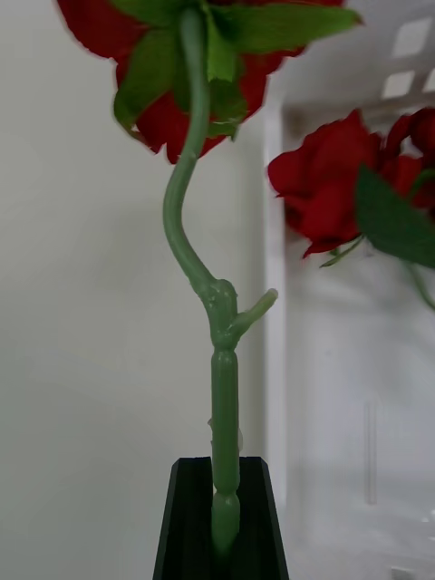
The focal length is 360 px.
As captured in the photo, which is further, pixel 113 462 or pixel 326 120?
pixel 113 462

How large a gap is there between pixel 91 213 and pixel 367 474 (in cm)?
31.6

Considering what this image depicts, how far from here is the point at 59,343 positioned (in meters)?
0.343

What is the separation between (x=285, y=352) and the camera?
0.254 m

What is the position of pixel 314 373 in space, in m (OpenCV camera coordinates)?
(0.077, 0.062, 0.269)

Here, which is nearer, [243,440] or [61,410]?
[243,440]

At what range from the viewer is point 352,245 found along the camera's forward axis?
25.9 cm

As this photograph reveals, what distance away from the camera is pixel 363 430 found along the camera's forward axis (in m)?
0.258

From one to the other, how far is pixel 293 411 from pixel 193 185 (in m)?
0.201

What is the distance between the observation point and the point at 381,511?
0.834 ft

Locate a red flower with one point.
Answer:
(181, 64)

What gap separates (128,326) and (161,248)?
0.076 meters

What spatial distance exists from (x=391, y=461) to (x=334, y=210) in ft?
0.601

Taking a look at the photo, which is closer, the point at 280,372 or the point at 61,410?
the point at 280,372

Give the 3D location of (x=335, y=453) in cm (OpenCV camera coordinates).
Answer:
(9.2, 12.1, 26.4)

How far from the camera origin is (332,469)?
26.5cm

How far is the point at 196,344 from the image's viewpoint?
11.81 inches

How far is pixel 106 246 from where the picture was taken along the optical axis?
0.328 metres
